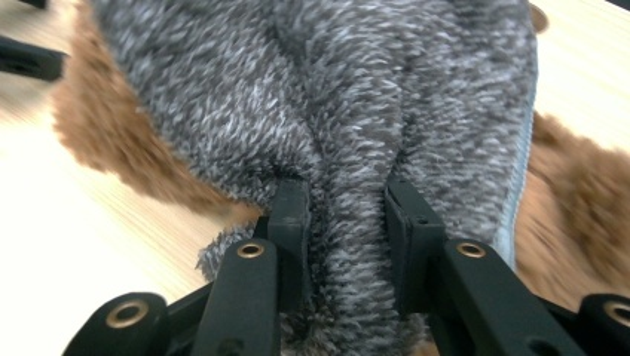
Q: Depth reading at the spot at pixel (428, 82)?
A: Around 10.5 centimetres.
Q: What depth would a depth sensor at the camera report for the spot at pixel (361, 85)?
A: Around 9.2 centimetres.
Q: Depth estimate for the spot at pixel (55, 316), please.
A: Around 17.7 centimetres.
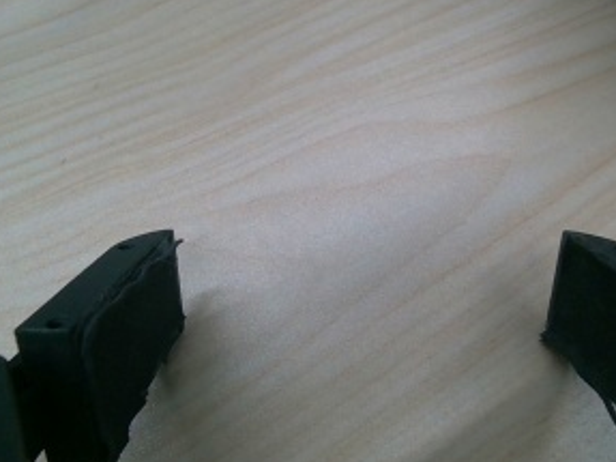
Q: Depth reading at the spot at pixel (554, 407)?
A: Around 9.3 centimetres.
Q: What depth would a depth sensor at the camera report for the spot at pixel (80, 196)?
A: Around 12.1 centimetres.
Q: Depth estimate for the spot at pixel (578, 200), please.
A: Around 11.5 centimetres.
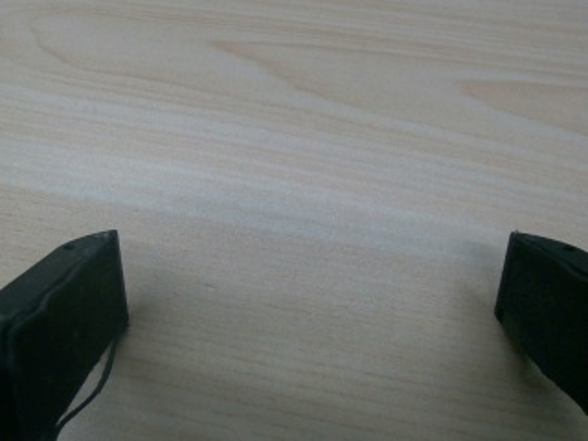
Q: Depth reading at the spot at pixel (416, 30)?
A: Around 15.2 centimetres.
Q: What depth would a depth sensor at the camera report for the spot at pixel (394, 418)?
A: Around 9.1 centimetres.
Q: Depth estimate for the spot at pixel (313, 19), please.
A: Around 15.2 centimetres.
